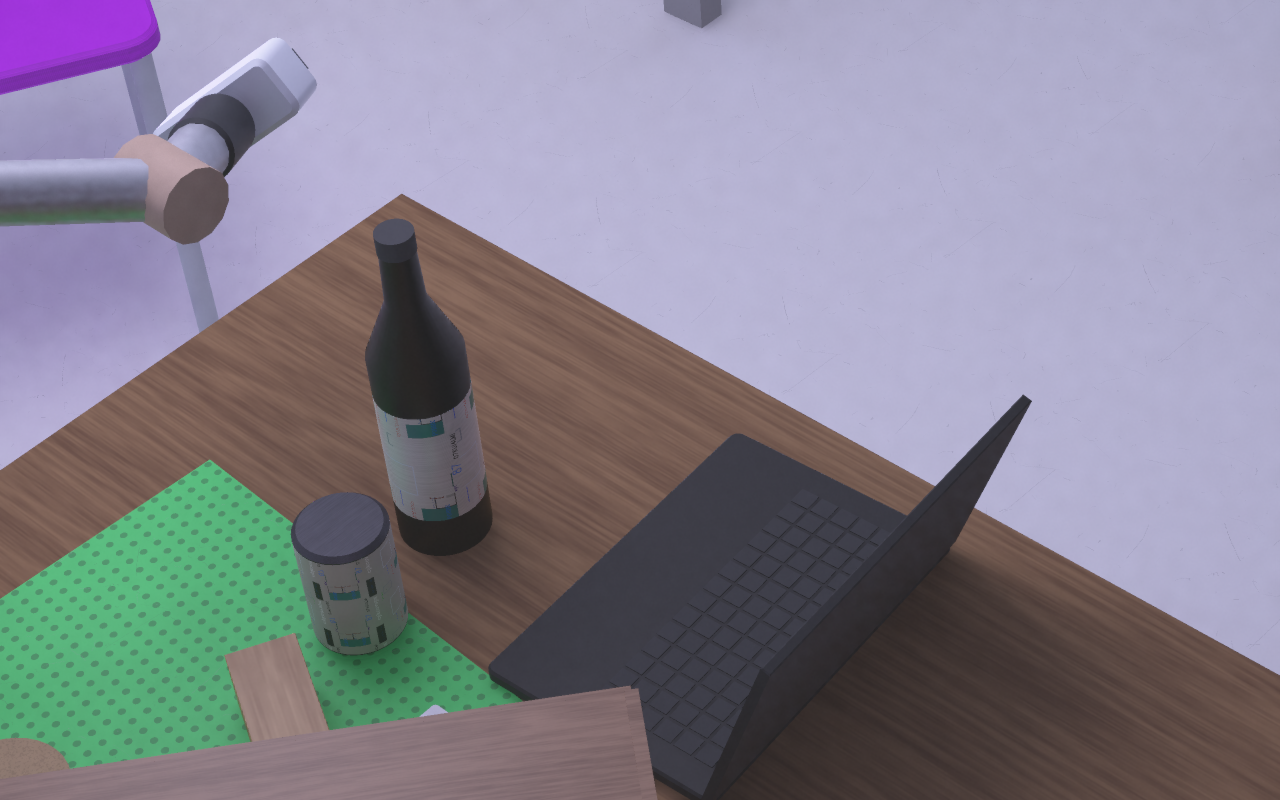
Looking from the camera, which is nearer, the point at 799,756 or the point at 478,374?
the point at 799,756

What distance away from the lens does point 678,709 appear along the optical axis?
1.751 m

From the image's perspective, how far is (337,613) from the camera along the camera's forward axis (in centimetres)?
179.1

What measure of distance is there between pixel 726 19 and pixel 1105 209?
2.237 ft

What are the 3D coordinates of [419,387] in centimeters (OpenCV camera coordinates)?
(-16.4, -0.9, 177.6)

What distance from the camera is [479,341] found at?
2.085 metres

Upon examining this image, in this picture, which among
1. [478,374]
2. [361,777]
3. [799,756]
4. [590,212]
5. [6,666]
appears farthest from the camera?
[590,212]

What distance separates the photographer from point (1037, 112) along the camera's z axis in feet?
10.732

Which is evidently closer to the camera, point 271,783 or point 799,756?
point 271,783

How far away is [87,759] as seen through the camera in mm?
1772

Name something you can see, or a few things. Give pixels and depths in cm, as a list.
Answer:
- laptop (741, 601): 182.3 cm
- bottle (425, 407): 179.0 cm

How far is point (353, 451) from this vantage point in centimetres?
199.5

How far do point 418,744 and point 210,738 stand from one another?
353 mm

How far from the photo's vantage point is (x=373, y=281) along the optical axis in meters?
2.155

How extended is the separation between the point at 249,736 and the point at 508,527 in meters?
0.292

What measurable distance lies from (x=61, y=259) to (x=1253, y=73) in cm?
164.2

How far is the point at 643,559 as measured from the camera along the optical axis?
6.115 feet

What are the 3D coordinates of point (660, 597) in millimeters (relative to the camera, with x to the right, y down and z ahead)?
(16, 151, 1834)
